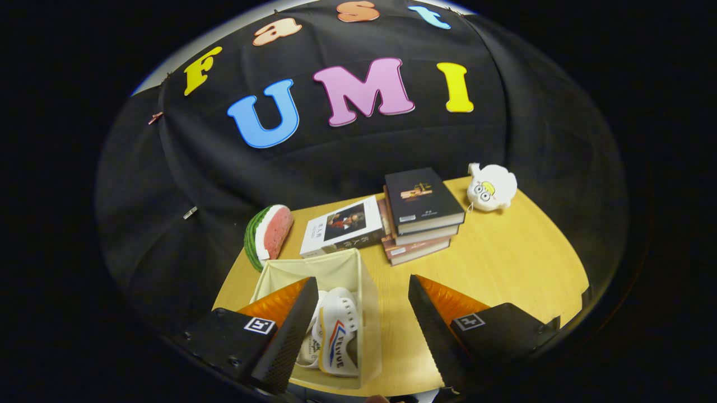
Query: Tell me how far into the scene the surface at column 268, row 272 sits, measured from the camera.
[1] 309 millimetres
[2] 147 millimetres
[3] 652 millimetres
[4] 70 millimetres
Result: [1] 309 millimetres
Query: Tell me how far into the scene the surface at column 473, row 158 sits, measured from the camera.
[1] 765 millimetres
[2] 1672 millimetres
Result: [1] 765 millimetres
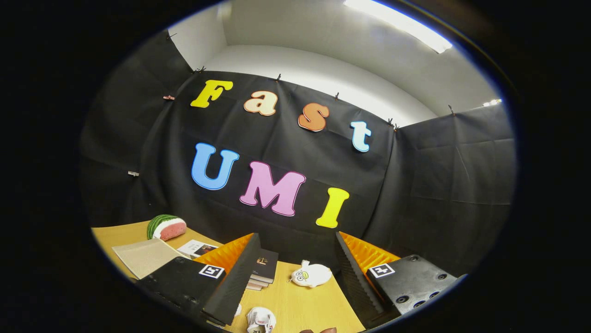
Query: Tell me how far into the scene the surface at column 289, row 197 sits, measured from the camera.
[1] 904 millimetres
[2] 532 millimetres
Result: [1] 904 millimetres
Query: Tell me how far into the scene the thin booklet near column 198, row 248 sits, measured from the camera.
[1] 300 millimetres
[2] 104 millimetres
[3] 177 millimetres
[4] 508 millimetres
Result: [4] 508 millimetres
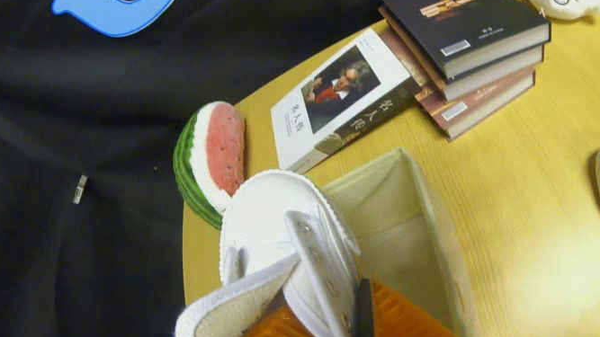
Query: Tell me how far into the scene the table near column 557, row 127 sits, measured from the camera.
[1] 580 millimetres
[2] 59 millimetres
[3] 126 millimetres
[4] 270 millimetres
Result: [4] 270 millimetres
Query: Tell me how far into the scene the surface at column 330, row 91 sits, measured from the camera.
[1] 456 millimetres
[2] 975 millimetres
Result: [1] 456 millimetres
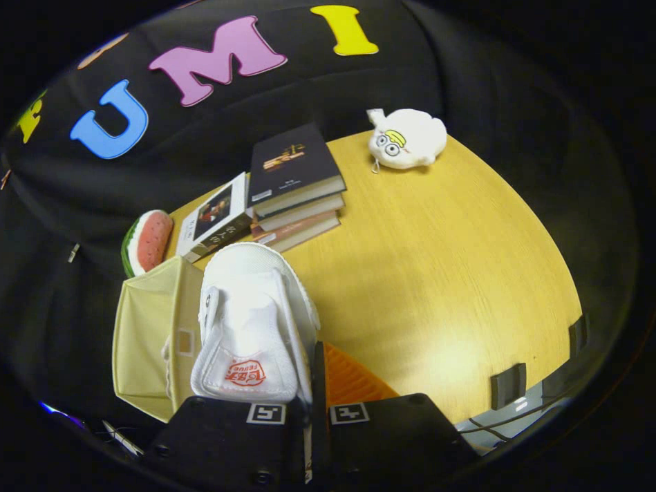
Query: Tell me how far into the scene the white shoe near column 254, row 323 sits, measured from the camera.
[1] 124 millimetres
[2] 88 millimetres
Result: [1] 124 millimetres
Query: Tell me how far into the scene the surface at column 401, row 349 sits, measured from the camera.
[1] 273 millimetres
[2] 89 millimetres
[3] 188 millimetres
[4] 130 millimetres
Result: [1] 273 millimetres
